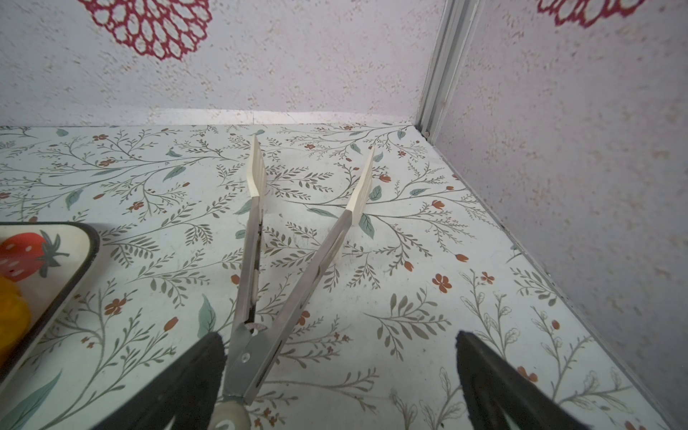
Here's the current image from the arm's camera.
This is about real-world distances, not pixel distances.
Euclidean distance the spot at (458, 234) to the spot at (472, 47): 12.4in
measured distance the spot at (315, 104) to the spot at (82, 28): 13.5in
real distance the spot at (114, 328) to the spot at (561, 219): 17.0in
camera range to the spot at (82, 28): 13.3in
